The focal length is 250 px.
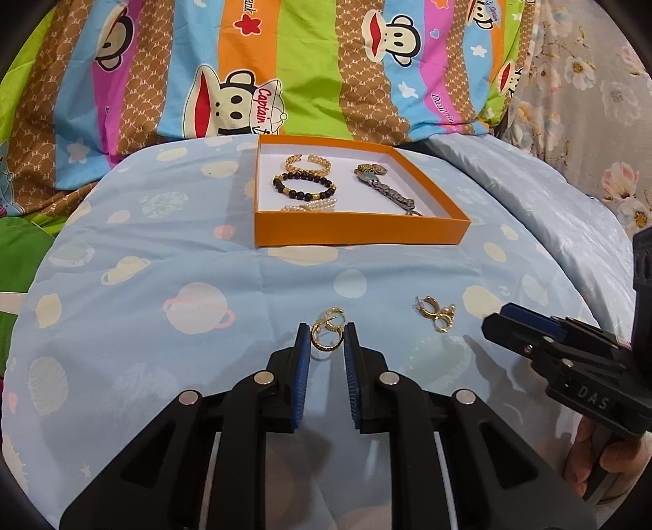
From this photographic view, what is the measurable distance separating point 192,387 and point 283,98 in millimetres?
529

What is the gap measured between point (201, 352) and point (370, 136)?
541 mm

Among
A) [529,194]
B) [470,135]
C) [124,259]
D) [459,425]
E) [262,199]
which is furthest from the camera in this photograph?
[470,135]

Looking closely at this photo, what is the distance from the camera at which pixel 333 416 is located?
11.3 centimetres

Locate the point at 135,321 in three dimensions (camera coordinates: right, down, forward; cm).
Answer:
(-12.3, 3.7, 12.5)

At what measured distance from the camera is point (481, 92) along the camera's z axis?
0.615 m

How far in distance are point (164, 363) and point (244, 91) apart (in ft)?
1.641

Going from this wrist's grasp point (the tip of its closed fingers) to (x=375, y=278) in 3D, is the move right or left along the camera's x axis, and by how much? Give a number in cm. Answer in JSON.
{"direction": "right", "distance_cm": 3.7}

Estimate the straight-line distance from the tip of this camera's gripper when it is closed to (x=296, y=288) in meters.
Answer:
0.047

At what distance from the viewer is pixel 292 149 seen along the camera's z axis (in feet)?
1.079

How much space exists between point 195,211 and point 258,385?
194 millimetres

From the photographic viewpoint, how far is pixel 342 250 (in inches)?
7.99

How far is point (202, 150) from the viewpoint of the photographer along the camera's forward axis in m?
0.316

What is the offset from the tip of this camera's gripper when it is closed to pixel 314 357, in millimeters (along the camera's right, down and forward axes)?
(-6, 18, 7)

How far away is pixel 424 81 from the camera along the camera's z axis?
0.544m

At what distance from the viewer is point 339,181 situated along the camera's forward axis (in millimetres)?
294

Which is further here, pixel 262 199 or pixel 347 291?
pixel 262 199

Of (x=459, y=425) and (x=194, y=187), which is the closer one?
(x=459, y=425)

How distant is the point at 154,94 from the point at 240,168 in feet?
1.173

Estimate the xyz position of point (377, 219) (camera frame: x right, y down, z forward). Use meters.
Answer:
(0.041, -0.036, 0.195)

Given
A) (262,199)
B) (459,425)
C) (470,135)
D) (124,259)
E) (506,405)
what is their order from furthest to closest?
(470,135) → (262,199) → (124,259) → (506,405) → (459,425)

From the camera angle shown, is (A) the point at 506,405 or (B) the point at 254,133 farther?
(B) the point at 254,133

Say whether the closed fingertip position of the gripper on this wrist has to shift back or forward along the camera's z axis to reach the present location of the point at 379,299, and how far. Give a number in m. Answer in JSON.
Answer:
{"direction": "forward", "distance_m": 0.043}

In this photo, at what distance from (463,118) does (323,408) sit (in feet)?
2.755

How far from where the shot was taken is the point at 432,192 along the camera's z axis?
27.7cm

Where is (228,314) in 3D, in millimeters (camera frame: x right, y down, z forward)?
(-61, 31, 146)

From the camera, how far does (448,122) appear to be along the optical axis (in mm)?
556
